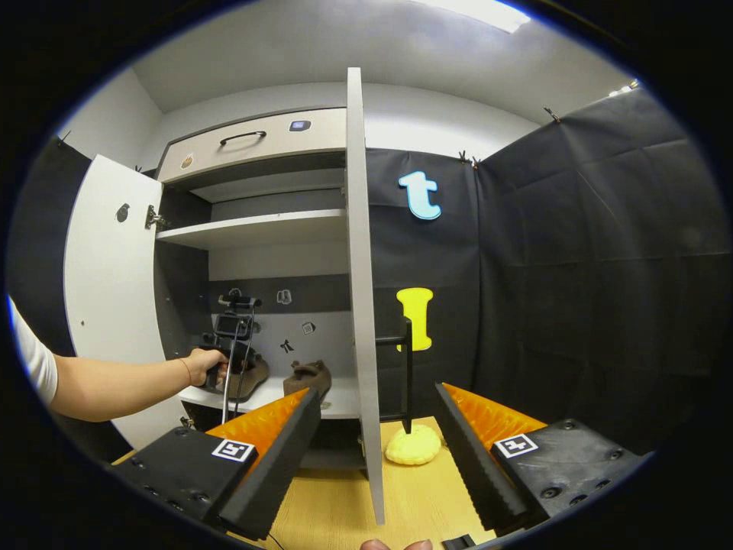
**Let me know the depth of the drawer at <256, 142>. In inches, please. Roughly is fine. Leave out the unit.**
17

**Straight-line distance, the drawer at <256, 142> to the spot at pixel <453, 319> (inches)? Roughly is fine. Leave out the unit.**
44

**How far into the scene is the spot at pixel <355, 202>, counting from the camera (inches)? Roughly is fine. Leave out the unit.**
7

**Range to the spot at pixel <418, 323> (inches)? Roughly is fine. Leave out the unit.**
43

**Estimate how far from the lens the spot at pixel <481, 211> is. In inches, please. Roughly is fine. Leave out the unit.**
46

**Depth reading at the spot at pixel <453, 319> (inches)? Roughly is fine. Leave out the unit.**
44

